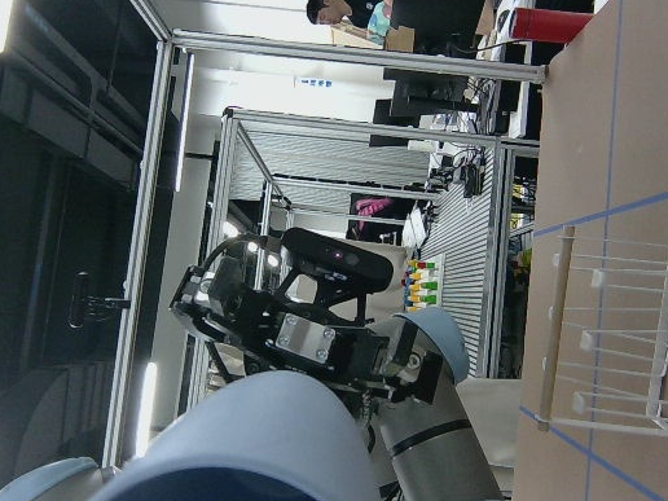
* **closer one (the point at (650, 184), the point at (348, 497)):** point at (348, 497)
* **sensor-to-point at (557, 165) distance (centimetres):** 129
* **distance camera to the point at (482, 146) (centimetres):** 214
